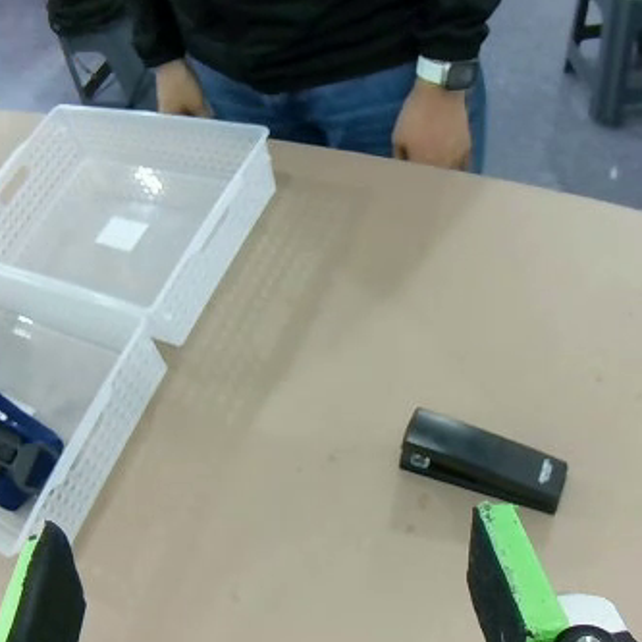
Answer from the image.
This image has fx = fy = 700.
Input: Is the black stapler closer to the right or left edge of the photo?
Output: right
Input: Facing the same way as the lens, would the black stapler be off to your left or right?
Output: right
